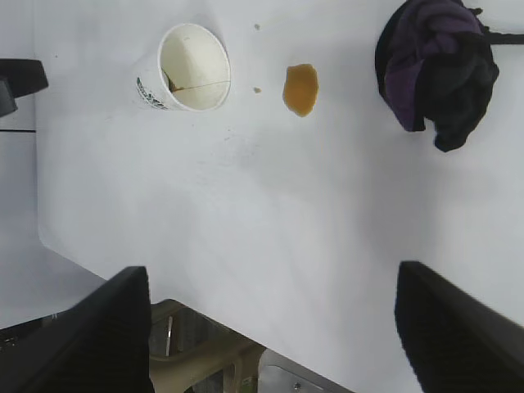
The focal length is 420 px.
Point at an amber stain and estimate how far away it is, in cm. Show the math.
Location: (300, 88)
Opposite edges: (296, 114), (305, 64)
Size in pixels = sqrt((305 - 296)^2 + (114 - 64)^2) = 51 px
Physical size: about 4.6 cm
Depth = focal length * physical size / size in pixels = 420 * 4.6 / 51 = 37.9 cm
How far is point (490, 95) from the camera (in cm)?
28.4
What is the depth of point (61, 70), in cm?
67.7
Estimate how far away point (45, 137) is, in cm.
71.6
